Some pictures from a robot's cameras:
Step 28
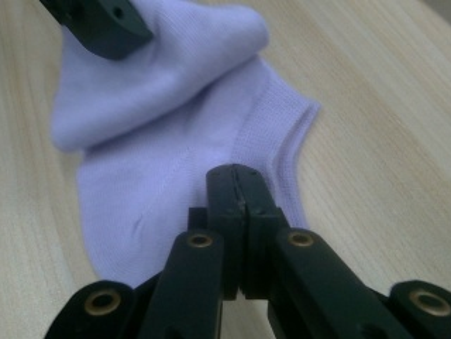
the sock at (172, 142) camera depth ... 10.6 cm
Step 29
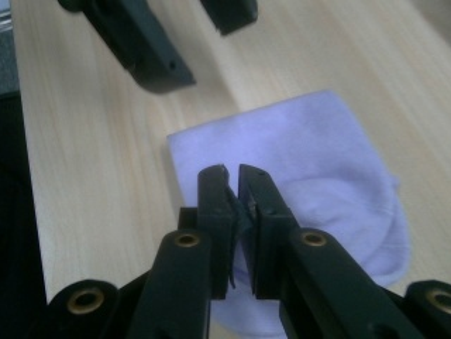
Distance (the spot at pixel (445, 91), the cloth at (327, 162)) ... 8.8 cm
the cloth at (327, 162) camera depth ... 14.2 cm
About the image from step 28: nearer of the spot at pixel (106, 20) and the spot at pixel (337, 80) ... The spot at pixel (106, 20)
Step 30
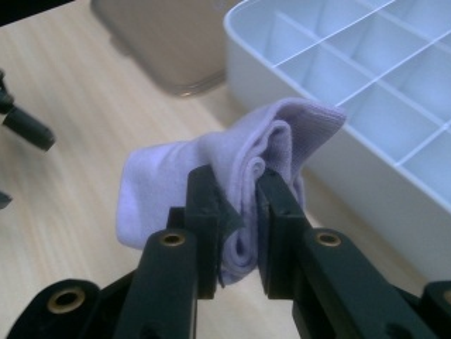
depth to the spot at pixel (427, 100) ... 31.4 cm
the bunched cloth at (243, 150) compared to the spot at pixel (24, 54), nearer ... The bunched cloth at (243, 150)
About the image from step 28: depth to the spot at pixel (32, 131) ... 12.6 cm
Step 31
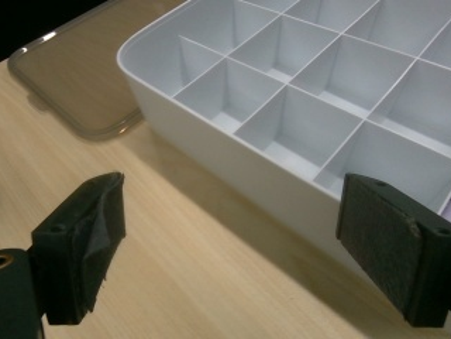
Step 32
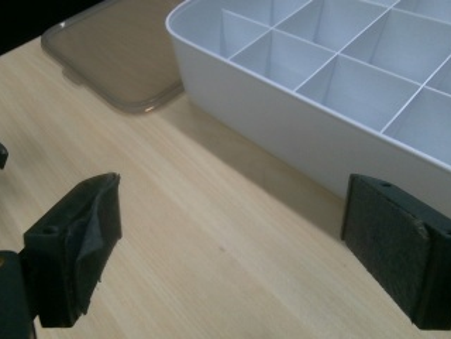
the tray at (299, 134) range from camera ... 20.2 cm
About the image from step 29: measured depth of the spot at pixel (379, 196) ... 13.7 cm
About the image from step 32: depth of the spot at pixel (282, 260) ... 20.2 cm
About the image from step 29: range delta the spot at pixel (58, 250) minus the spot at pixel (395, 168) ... -2.4 cm
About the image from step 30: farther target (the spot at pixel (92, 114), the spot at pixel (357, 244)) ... The spot at pixel (92, 114)
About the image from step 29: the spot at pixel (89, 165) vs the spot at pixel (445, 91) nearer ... The spot at pixel (89, 165)
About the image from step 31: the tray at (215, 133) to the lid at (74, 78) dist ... 25.0 cm
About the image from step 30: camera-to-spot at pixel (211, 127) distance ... 29.6 cm
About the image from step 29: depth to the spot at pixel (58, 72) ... 16.5 cm
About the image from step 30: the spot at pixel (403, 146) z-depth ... 26.9 cm
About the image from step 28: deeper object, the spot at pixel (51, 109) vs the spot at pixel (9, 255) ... The spot at pixel (51, 109)
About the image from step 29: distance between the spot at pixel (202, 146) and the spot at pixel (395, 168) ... 9.4 cm
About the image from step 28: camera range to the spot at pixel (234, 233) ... 7.2 cm
